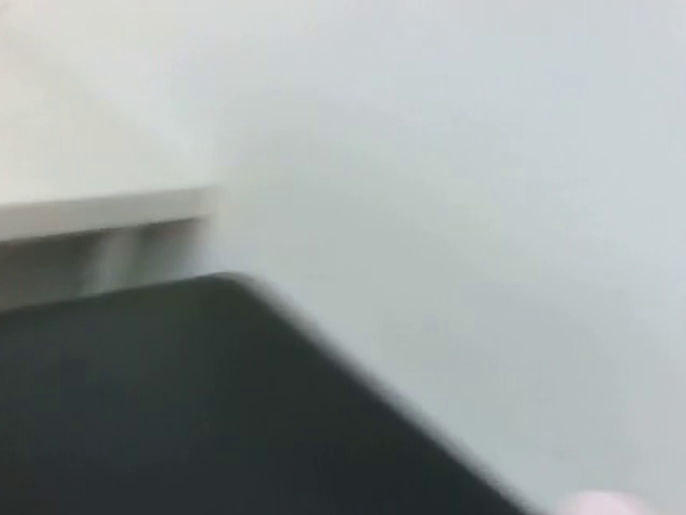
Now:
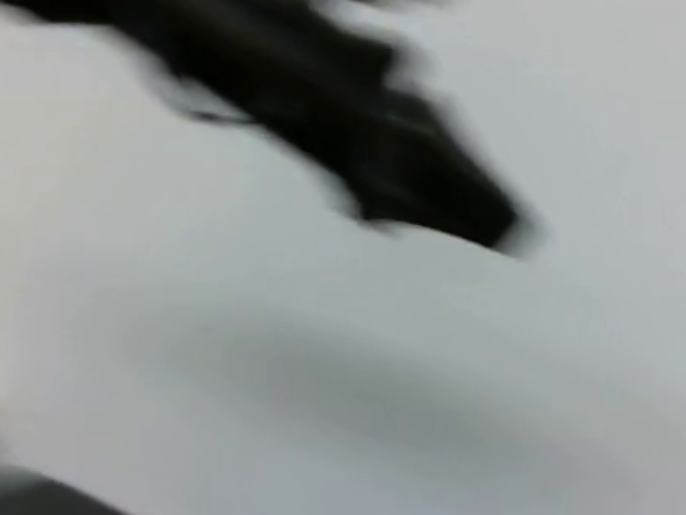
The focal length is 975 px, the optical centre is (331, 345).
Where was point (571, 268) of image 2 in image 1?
out of view
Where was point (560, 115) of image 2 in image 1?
out of view
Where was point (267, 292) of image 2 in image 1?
[519, 148]
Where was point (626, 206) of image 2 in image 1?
out of view
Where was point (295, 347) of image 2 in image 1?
[537, 216]
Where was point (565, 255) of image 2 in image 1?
out of view
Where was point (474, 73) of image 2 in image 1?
out of view
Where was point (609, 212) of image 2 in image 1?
out of view
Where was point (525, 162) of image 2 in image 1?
out of view
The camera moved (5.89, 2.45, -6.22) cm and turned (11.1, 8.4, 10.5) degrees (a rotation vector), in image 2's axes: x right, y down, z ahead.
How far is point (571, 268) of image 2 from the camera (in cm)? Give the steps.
Match in image 1: out of view, so can't triangulate
Estimated depth ≈ 58.7 cm
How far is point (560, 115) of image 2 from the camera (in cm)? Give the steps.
Match in image 1: out of view, so can't triangulate
Estimated depth ≈ 57.0 cm
